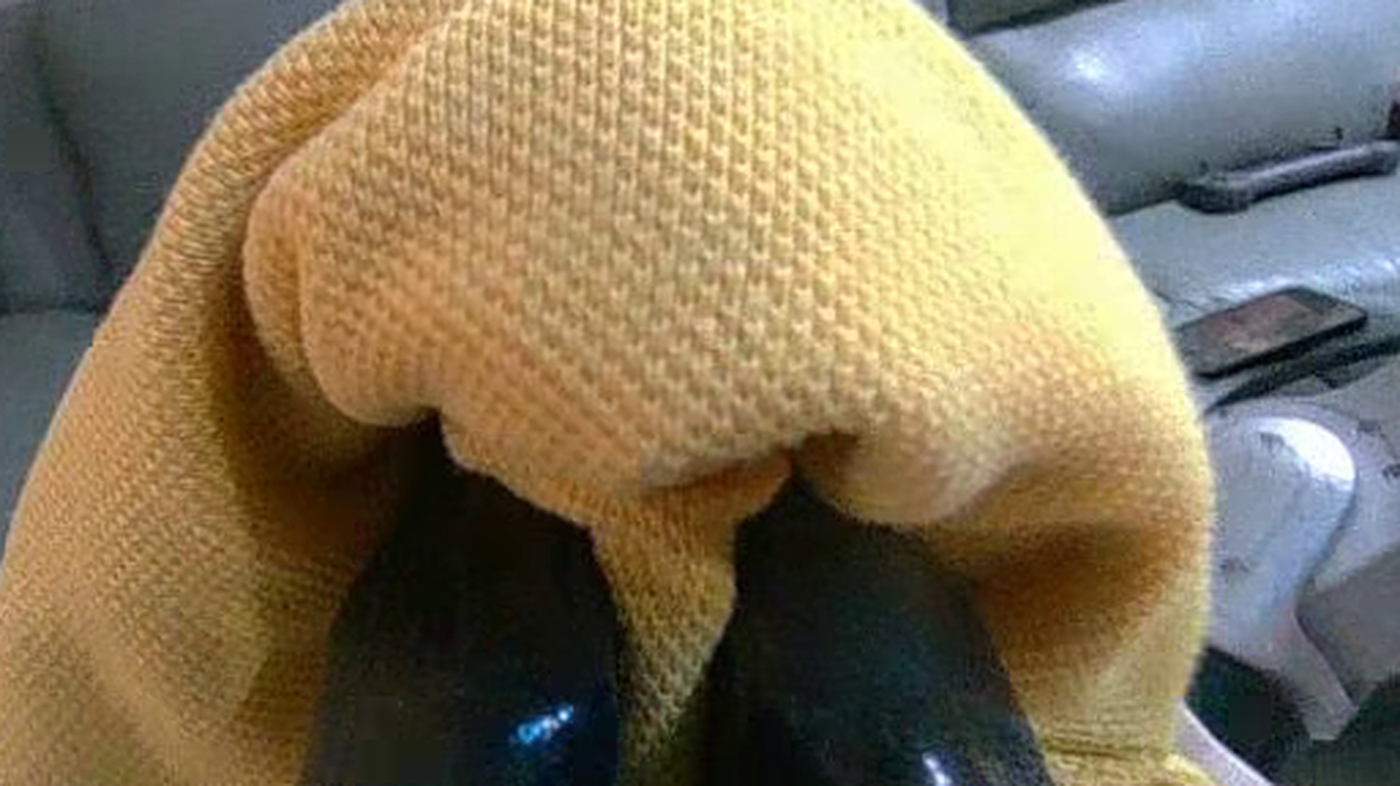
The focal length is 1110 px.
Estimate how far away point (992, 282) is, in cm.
6.1
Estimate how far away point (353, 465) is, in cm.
7.7
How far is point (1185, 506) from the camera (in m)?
0.067
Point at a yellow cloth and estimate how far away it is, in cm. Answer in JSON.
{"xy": [634, 192], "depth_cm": 5.8}
